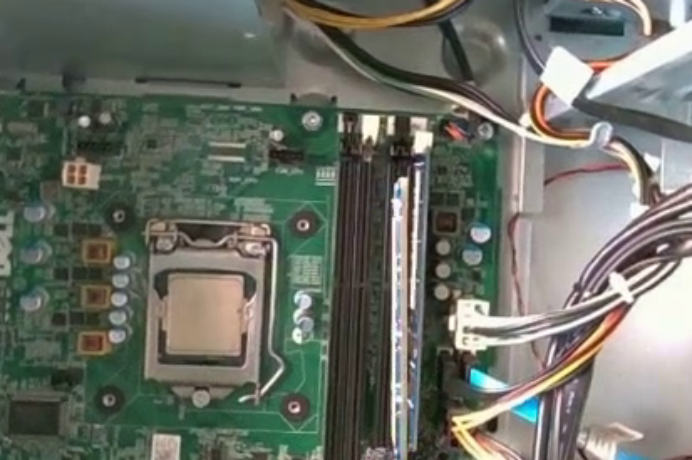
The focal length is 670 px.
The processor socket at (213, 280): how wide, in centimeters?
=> 4.8 cm.
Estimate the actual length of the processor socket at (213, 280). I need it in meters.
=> 0.068 m.
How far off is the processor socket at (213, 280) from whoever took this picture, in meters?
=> 0.267 m.
